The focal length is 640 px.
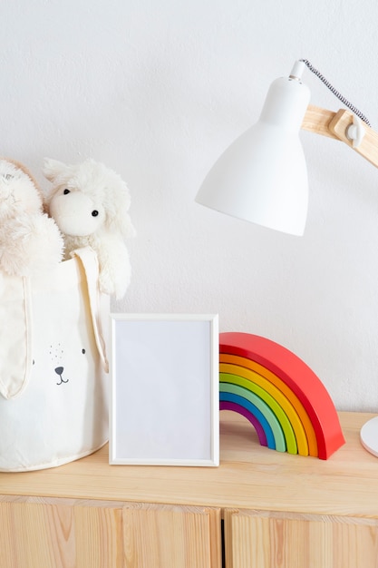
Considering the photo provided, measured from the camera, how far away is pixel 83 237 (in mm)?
1046

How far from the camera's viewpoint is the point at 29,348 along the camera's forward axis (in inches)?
36.8

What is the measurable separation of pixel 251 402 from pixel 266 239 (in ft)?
1.02

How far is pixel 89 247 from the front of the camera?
1.03m

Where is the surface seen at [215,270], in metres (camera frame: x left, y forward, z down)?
(-0.05, 1.20, -0.02)

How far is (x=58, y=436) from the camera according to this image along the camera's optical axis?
964mm

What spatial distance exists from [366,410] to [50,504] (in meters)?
0.61

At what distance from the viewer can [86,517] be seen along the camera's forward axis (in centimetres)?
89

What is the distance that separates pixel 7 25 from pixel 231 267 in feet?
1.95

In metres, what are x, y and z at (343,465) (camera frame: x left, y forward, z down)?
(-0.23, 0.97, 0.27)

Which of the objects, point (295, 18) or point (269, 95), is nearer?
point (269, 95)

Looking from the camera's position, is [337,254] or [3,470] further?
[337,254]

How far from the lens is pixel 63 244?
3.35 ft

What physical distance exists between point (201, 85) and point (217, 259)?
0.31 meters

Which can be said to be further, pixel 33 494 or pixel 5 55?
pixel 5 55

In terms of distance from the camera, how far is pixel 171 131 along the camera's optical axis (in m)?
1.16

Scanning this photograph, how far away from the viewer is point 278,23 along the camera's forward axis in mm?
1093

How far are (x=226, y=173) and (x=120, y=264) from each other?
27 cm

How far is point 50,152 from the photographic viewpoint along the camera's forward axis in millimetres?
1195

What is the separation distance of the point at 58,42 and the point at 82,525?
82 cm

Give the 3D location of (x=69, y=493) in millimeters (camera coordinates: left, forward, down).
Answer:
(169, 908, 294)
